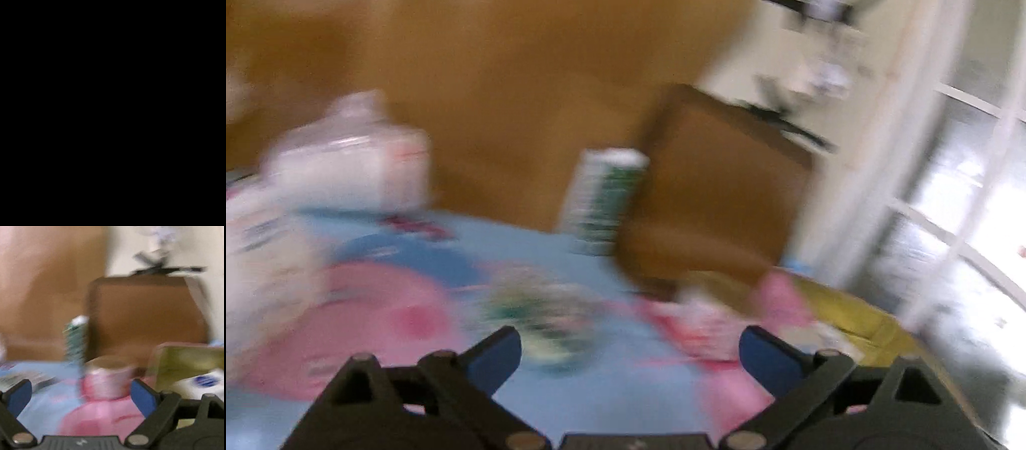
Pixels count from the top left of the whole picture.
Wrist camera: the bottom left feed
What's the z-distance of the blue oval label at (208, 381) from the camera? Approx. 33 cm.
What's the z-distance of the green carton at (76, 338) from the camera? Approx. 50 cm.
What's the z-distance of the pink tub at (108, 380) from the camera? Approx. 32 cm.
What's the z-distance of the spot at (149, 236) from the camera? Approx. 51 cm.
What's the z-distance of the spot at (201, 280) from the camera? Approx. 54 cm.
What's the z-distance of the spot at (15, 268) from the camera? Approx. 51 cm.
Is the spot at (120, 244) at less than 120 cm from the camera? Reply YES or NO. YES.
